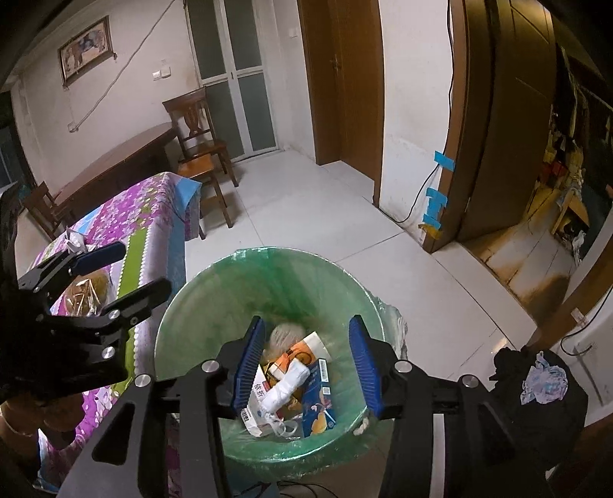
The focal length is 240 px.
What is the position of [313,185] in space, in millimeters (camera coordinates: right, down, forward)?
(69, -609, 1809)

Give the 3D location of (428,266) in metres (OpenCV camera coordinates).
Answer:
(0.647, 0.026, 1.123)

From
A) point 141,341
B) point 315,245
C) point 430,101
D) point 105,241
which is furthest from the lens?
point 315,245

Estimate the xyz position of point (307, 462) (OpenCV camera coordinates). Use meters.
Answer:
(0.002, 0.166, 0.142)

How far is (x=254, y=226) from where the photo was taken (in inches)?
59.48

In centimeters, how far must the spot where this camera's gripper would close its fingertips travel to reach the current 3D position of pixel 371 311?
11.3

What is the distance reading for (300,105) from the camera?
1831mm

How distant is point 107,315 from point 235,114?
2.52 meters

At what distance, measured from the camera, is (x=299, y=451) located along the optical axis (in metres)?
0.14

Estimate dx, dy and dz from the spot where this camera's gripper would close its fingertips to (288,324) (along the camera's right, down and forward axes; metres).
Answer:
(-0.027, 0.063, 0.237)

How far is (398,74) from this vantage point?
0.80 metres

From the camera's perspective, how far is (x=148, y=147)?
1005mm

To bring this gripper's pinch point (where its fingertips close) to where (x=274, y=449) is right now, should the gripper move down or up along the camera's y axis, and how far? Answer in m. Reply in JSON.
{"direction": "down", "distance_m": 0.120}

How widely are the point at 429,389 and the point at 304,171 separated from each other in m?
2.13

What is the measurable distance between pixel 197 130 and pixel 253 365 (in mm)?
2376

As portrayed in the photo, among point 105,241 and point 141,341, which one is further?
point 105,241

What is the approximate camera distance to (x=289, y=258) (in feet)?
0.95

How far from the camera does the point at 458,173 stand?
84.8cm

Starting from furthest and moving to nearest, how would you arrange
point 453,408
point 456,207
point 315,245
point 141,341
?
1. point 315,245
2. point 456,207
3. point 141,341
4. point 453,408

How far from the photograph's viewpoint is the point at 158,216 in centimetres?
39.2

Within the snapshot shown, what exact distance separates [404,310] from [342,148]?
1.59 meters

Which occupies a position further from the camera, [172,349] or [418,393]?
[172,349]

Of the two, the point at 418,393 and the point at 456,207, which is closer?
the point at 418,393

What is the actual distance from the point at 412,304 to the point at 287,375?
872mm

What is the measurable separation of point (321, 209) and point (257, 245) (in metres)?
0.50

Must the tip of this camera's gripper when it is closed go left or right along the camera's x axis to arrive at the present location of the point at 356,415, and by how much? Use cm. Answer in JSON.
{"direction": "right", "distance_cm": 4.0}

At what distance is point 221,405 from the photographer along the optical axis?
6.3 cm
